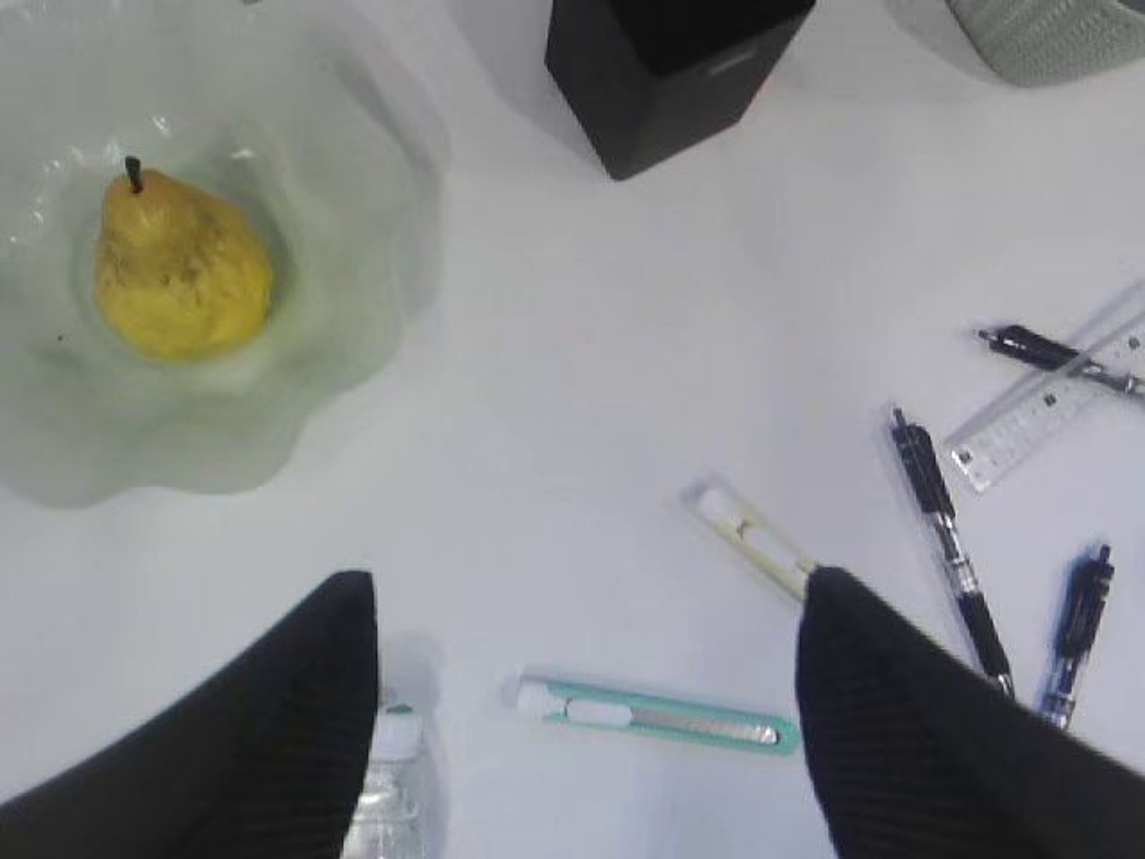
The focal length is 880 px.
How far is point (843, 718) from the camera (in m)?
0.10
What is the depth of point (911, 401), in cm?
42.8
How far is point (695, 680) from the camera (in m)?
0.40
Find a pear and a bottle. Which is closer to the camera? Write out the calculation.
Pear: at (185, 276), depth ~ 33.9 cm
Bottle: at (383, 827), depth ~ 38.0 cm
Comparison: 33.9 < 38.0
Closer to the camera: pear
